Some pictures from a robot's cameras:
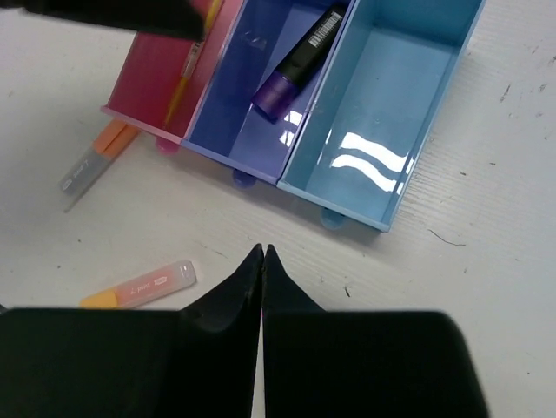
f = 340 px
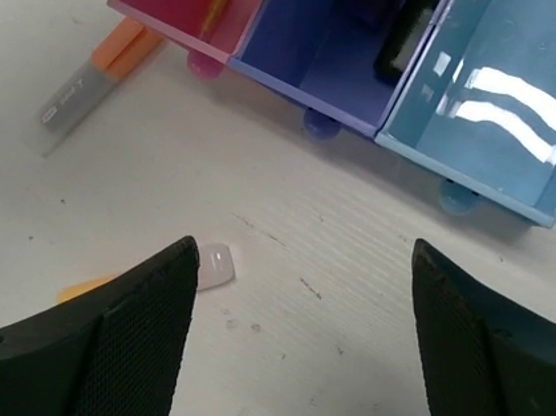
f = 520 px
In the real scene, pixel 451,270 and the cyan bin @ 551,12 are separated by 7.7 in, point to point.
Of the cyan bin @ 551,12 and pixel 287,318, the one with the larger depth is pixel 287,318.
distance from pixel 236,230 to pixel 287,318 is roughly 2.3 in
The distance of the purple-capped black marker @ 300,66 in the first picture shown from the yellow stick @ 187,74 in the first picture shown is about 4.3 in.
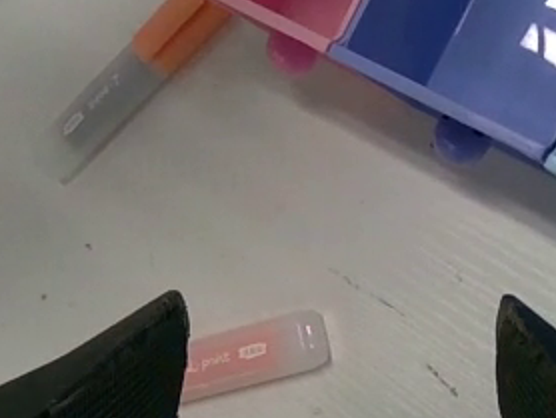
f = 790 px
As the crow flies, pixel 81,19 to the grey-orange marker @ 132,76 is 2.2 in.
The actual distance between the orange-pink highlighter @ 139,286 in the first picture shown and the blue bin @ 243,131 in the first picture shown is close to 6.5 in.
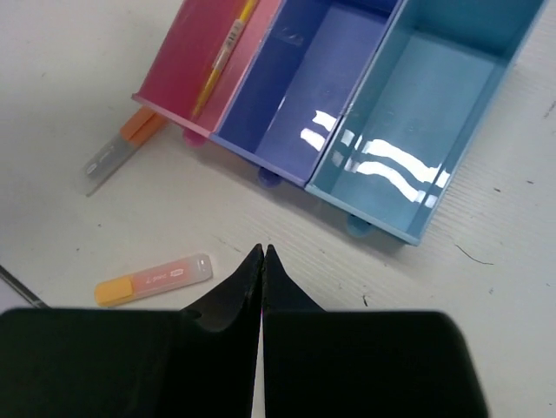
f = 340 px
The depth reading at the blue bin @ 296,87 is 11.5 in.
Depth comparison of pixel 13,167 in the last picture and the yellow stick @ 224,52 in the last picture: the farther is pixel 13,167 in the last picture.
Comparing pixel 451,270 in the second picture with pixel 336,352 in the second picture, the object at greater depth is pixel 336,352 in the second picture.
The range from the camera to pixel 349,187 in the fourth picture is 10.8 in.
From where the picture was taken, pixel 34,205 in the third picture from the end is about 14.2 in away.
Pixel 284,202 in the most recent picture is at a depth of 11.4 in.
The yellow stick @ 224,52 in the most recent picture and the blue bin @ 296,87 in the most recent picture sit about 2.9 in from each other.
